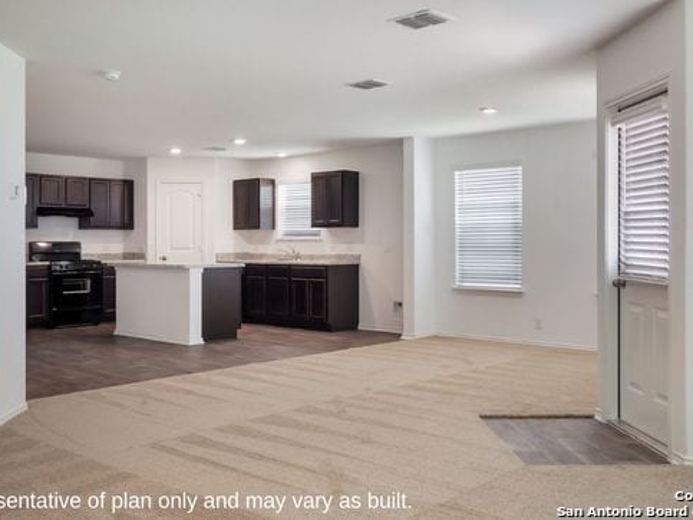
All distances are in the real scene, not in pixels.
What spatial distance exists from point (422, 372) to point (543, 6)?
3.54m

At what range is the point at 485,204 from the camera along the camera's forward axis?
900 centimetres

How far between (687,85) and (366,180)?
646 centimetres

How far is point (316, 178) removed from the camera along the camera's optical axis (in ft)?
34.0

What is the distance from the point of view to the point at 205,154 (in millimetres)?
10796

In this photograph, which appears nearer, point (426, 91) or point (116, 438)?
point (116, 438)

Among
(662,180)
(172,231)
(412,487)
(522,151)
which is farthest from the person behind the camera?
(172,231)

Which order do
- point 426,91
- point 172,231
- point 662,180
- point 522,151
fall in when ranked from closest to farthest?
1. point 662,180
2. point 426,91
3. point 522,151
4. point 172,231

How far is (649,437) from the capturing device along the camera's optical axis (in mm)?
4385

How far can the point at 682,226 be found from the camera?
12.8ft

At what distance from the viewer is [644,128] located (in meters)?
4.51

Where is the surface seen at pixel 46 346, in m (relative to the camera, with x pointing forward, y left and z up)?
(8.23, 3.55, -1.03)

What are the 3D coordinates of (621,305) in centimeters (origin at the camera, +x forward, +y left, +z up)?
(484, -187, -31)

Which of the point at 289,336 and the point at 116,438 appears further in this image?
the point at 289,336

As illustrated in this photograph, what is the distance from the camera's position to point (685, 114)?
3.87m

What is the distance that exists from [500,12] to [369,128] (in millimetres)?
4204

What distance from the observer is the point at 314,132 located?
8.80 meters

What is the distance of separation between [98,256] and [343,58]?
7053 millimetres

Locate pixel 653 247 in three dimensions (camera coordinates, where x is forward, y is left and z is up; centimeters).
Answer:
(442, -190, 8)

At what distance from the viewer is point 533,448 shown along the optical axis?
4.24m

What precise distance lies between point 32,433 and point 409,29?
11.8 feet

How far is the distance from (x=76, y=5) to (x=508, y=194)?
19.7ft
